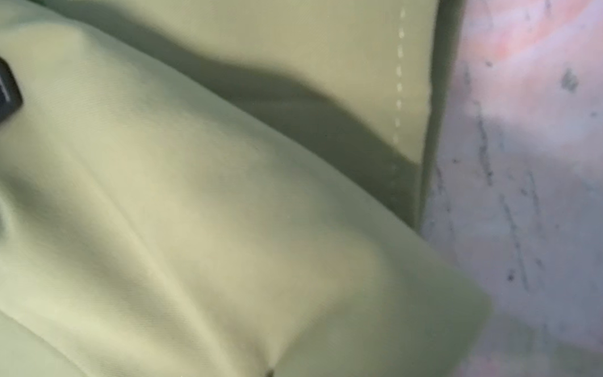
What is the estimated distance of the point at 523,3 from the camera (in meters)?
0.083

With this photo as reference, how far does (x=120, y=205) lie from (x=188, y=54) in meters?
0.045

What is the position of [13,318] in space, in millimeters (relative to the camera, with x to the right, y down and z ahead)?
(-101, 43, 130)

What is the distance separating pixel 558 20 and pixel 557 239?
0.042 metres

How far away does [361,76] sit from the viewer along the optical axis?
89 mm

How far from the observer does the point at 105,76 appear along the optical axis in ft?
0.319

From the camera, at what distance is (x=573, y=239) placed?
0.266 feet

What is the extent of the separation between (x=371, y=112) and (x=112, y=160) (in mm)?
68

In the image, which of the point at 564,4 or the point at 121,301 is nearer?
the point at 564,4

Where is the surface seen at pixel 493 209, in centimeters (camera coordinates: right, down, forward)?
(4.1, 0.4, 8.6)

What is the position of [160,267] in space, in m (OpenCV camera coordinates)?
(-0.040, 0.021, 0.106)

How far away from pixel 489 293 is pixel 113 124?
9.7 cm

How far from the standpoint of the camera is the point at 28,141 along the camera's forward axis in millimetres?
119

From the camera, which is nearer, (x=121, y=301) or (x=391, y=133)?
(x=391, y=133)

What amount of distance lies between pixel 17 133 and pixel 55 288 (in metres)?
0.049

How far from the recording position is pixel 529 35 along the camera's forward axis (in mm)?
83

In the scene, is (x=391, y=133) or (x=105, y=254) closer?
(x=391, y=133)

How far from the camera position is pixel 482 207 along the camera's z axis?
87mm

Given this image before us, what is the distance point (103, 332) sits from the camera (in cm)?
11.4

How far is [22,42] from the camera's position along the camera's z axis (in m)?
0.110

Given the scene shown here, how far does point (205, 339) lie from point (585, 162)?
96 mm
